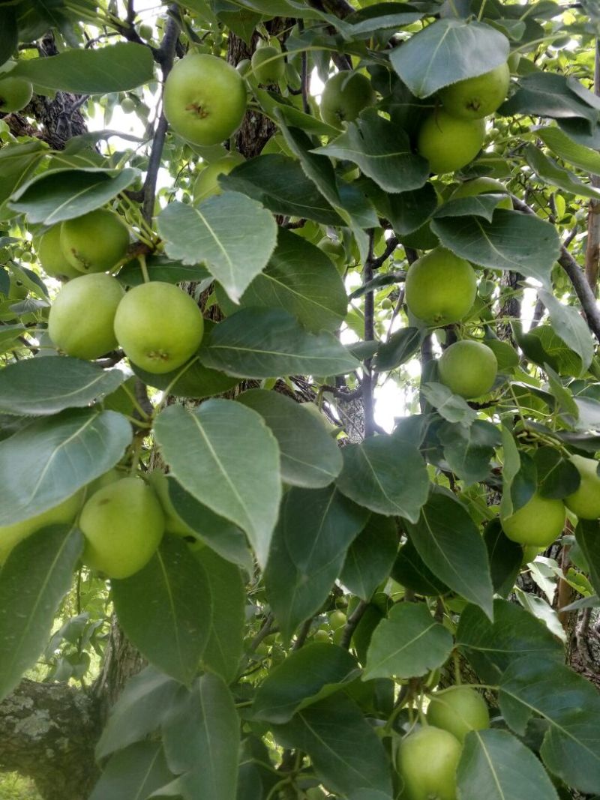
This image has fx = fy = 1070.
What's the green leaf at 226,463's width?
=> 49mm
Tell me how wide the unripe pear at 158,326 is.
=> 51mm
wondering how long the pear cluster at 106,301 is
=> 112mm
